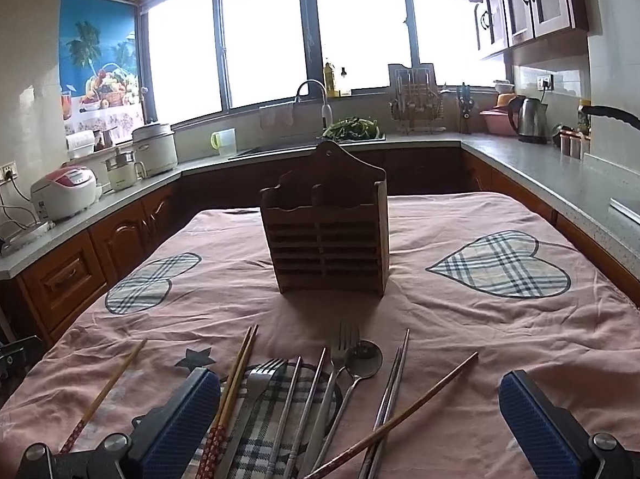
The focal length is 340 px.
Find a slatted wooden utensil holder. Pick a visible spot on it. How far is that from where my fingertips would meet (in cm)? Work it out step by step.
Where the fingertips would meet: pixel (361, 366), depth ~ 12.9 cm
Slatted wooden utensil holder: pixel (325, 213), depth ~ 38.1 cm
Ahead = object depth - fingertip depth = 38.1 - 12.9 = 25.2 cm
Right of the fingertips ~ -3.9 cm
Down from the fingertips ~ -10.6 cm
Total distance = sqrt(ahead**2 + right**2 + down**2) = sqrt(25.2**2 + (-3.9)**2 + (-10.6)**2) = 27.6 cm
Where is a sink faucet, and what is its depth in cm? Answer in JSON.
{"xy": [325, 108], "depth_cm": 176.9}
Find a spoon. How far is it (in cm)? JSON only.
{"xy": [365, 358], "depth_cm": 29.5}
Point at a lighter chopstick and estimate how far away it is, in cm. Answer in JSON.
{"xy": [432, 393], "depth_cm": 26.1}
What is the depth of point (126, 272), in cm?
117.9
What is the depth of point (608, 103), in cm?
67.7
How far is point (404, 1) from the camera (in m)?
1.67
